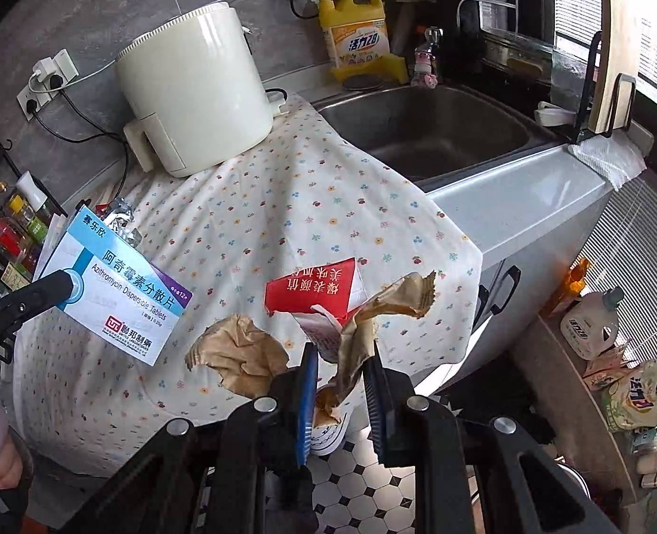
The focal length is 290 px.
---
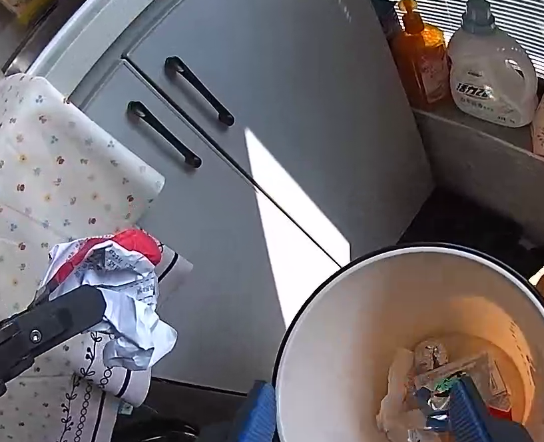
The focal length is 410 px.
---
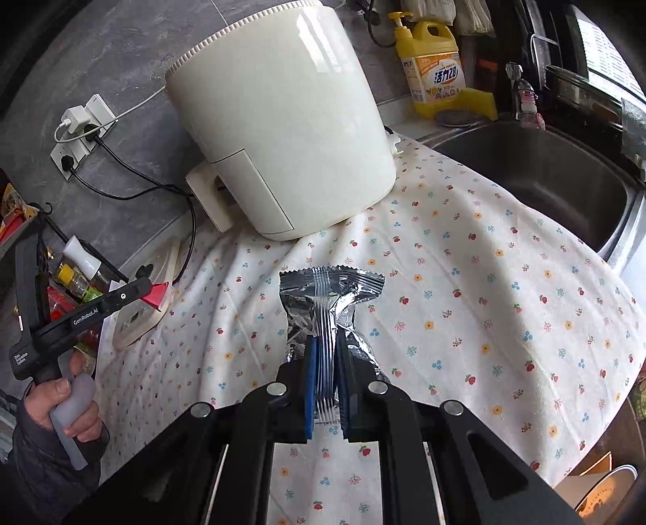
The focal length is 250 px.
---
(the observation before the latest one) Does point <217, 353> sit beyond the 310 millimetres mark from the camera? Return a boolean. true
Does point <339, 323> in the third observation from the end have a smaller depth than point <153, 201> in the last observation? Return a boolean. true
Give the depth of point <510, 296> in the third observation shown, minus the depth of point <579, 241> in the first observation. -250 millimetres
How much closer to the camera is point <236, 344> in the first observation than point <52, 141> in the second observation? 229 millimetres
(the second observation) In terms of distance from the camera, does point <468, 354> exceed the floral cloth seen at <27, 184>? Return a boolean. true
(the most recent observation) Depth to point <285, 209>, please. 260 millimetres
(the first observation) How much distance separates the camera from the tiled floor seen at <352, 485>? 834 millimetres
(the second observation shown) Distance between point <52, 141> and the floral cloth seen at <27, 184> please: 45 millimetres
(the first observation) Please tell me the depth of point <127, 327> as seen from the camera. 158 millimetres
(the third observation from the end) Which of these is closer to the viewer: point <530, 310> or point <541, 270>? point <541, 270>
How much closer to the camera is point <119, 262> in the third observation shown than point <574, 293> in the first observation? 114 millimetres
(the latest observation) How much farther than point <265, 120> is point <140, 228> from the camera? 242 millimetres
